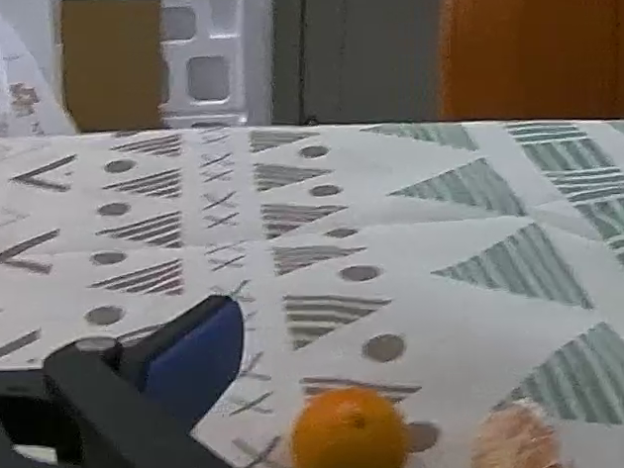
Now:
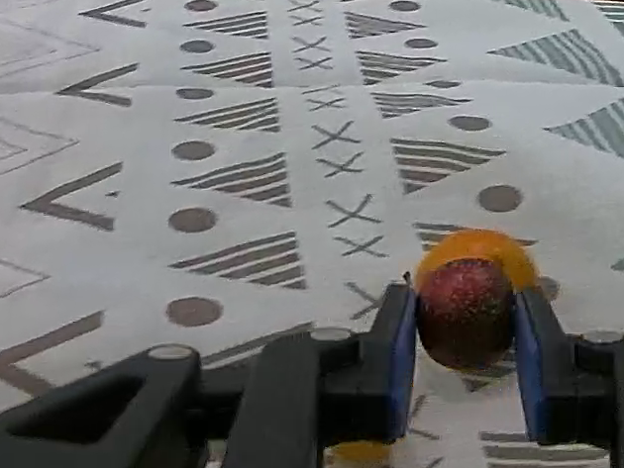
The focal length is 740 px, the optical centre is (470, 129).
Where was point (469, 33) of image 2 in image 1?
[374, 174]
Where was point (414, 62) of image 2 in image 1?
[316, 212]
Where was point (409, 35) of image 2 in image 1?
[315, 182]
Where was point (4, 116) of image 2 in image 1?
out of view
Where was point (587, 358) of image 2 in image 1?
on the gripper
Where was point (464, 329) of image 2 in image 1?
moved
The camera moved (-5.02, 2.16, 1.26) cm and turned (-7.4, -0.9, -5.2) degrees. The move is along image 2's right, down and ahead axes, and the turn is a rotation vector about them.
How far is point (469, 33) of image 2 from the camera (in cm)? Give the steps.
In image 1: (374, 174)
Lens distortion: small
Without the rotation = (374, 174) rotated by (7.4, 0.9, 5.2) degrees = (386, 70)
Parallax in x = 386 - 469 = -83 px
Pixels from centre = 386 - 470 = -84 px
Depth = (focal length · move right - pixels from centre · move ahead) / parallax = (740 · (-5.02) - (-84) · 1.26) / (-83) = (-3714.8 - (-105.84)) / (-83) = -3608.96 / (-83) = 43.5 cm
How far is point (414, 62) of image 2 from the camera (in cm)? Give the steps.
In image 1: (316, 212)
Lens distortion: small
Without the rotation = (316, 212) rotated by (7.4, 0.9, 5.2) degrees = (326, 102)
Parallax in x = 326 - 414 = -88 px
Pixels from centre = 326 - 470 = -144 px
Depth = (focal length · move right - pixels from centre · move ahead) / parallax = (740 · (-5.02) - (-144) · 1.26) / (-88) = (-3714.8 - (-181.44)) / (-88) = -3533.36 / (-88) = 40.2 cm
